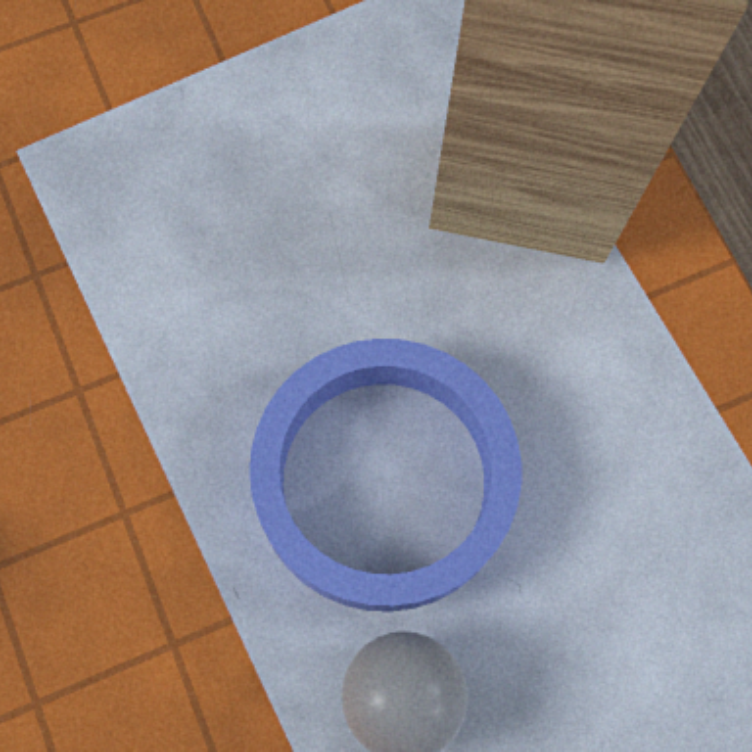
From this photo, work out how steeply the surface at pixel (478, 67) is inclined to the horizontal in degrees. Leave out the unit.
90
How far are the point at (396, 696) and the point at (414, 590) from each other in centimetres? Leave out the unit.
4.1
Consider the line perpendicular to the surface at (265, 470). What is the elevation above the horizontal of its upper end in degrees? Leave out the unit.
90
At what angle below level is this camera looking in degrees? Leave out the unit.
73
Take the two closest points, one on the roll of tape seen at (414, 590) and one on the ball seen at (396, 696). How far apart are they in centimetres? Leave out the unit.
0.9
